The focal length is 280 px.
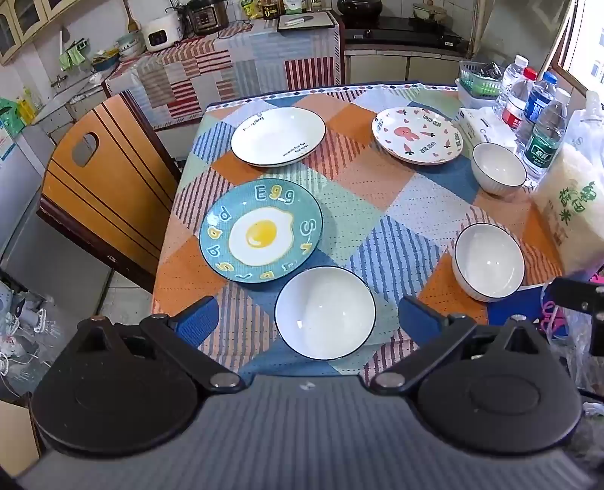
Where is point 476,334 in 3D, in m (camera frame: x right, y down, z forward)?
(0.059, 0.035, 0.079)

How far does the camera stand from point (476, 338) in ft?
0.257

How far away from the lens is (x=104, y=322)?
77 millimetres

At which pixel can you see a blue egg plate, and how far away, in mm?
(261,236), 452 mm

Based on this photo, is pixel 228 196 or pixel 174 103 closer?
pixel 228 196

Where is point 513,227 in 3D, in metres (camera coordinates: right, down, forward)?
(0.378, -0.008, 0.411)

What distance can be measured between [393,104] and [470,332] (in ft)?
2.268

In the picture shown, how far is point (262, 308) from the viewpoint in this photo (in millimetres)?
390

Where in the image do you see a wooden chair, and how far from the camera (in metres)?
[102,181], 0.526 metres

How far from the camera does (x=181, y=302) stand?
1.332ft

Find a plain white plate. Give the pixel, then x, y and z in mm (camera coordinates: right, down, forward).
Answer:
(278, 137), at (-62, -211, 604)

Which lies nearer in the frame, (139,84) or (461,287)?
(461,287)

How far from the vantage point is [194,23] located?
3.819 feet

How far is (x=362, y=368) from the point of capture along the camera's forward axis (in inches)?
12.87

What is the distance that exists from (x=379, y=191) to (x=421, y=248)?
5.26 inches

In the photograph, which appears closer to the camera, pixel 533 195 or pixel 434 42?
pixel 533 195

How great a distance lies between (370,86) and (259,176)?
43.5 cm

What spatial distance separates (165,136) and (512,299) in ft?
6.056

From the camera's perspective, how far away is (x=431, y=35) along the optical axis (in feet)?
3.766

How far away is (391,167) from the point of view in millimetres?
519

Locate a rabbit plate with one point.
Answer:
(417, 135)

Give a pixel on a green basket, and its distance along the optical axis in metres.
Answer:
[478, 81], 0.526 metres
